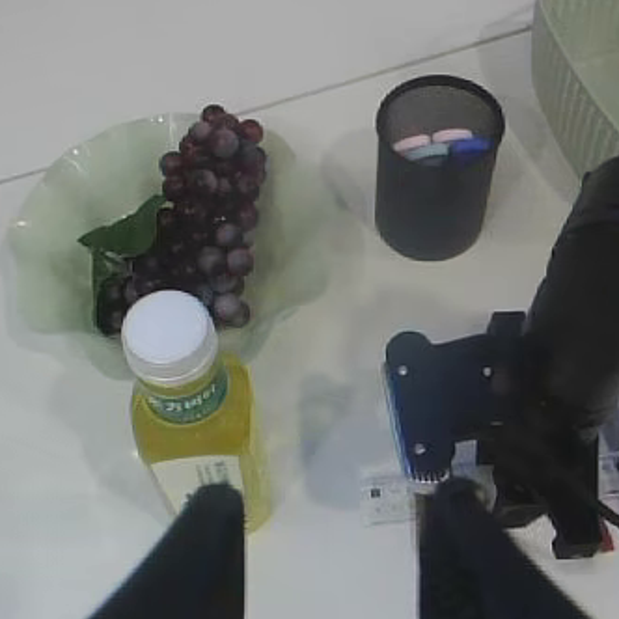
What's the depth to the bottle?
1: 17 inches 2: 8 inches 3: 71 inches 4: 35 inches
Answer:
1: 17 inches
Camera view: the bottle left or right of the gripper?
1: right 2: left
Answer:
2: left
